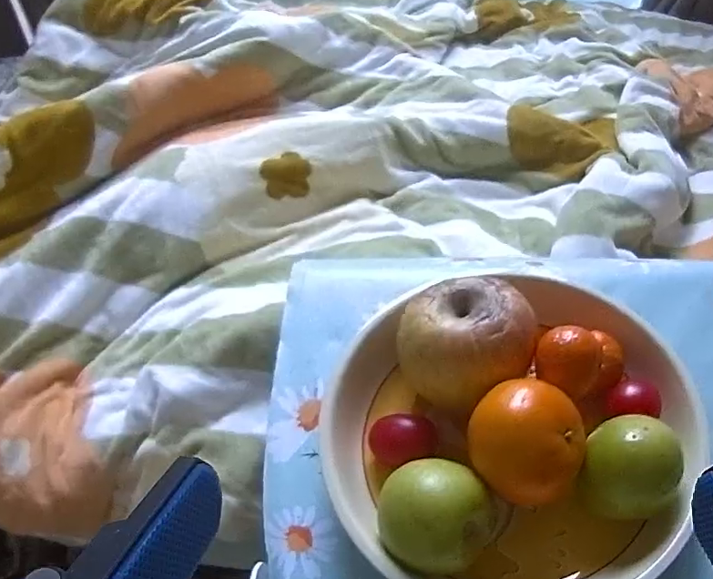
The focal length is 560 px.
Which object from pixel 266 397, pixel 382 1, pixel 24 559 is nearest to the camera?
pixel 266 397

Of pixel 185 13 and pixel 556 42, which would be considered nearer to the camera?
pixel 185 13

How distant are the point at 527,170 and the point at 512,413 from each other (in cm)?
55.4

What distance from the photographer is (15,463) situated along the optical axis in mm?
514

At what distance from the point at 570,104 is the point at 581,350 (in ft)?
2.278

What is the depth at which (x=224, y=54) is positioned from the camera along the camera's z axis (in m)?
0.761

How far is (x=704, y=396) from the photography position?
0.293 meters

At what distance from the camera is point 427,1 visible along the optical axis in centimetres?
102.7

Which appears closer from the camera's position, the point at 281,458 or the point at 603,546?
the point at 603,546

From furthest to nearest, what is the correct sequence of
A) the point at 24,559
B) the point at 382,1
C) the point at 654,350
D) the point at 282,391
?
the point at 382,1 → the point at 24,559 → the point at 282,391 → the point at 654,350

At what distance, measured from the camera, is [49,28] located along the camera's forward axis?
0.821m

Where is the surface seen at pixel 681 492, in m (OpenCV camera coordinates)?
(0.158, 0.102, 0.232)

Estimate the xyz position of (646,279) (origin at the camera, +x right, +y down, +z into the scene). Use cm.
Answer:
(20.3, -0.8, 35.8)

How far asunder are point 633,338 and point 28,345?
0.625 meters

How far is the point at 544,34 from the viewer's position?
96.8cm

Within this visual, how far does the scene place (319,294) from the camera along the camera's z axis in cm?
37.3

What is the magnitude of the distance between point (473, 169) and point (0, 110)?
2.576 feet

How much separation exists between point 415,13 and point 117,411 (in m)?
0.895

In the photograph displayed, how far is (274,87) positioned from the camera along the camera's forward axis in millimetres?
816

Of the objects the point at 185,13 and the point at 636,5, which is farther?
the point at 636,5

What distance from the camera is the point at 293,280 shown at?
0.382m

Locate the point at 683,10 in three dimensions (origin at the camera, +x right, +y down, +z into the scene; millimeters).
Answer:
(816, -749, 1154)

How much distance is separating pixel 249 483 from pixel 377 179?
41.0 cm
